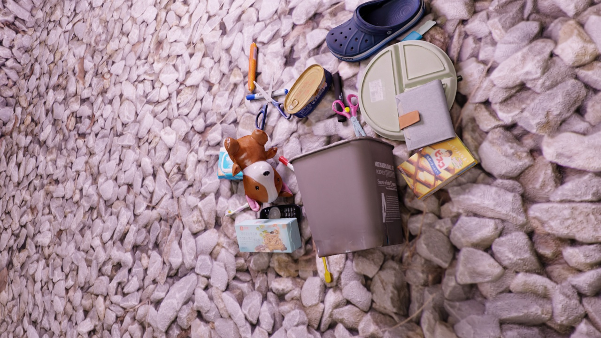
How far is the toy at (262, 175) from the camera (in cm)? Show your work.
Edges: (231, 137), (256, 211)
Real size across the view ≈ 19.8 cm
Size in the image = √((256 − 231)² + (211 − 137)²) = 78 px
Focal length ≈ 430 px
Depth = focal length × real size ÷ size in the image = 430 × 19.8 ÷ 78 = 109.2 cm
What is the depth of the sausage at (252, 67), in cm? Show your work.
Edges: (253, 43), (251, 92)
Real size across the view ≈ 14.9 cm
Size in the image = √((253 − 251)² + (92 − 43)²) = 49 px
Depth = focal length × real size ÷ size in the image = 430 × 14.9 ÷ 49 = 130.8 cm
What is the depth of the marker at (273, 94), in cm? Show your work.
Edges: (246, 98), (288, 91)
Real size across the view ≈ 12.3 cm
Size in the image = √((288 − 246)² + (98 − 91)²) = 43 px
Depth = focal length × real size ÷ size in the image = 430 × 12.3 ÷ 43 = 123.0 cm
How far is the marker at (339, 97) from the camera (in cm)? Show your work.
Edges: (336, 72), (342, 122)
Real size across the view ≈ 12.7 cm
Size in the image = √((342 − 336)² + (122 − 72)²) = 50 px
Depth = focal length × real size ÷ size in the image = 430 × 12.7 ÷ 50 = 109.2 cm
